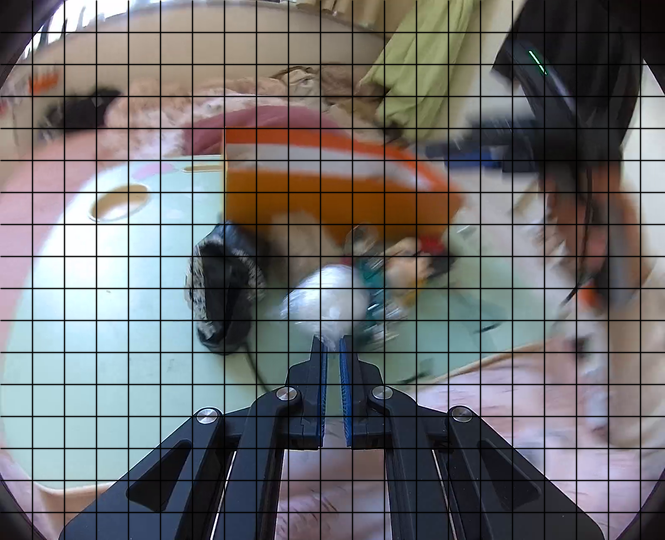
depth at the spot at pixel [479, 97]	70.6 centimetres
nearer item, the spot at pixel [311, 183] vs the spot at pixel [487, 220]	The spot at pixel [311, 183]
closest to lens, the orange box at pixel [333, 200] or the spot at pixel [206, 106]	The orange box at pixel [333, 200]
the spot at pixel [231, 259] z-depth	12.6 centimetres
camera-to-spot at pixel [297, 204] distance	17.1 centimetres
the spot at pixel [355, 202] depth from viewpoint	18.6 centimetres
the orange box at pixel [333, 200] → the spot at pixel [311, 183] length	2.3 centimetres
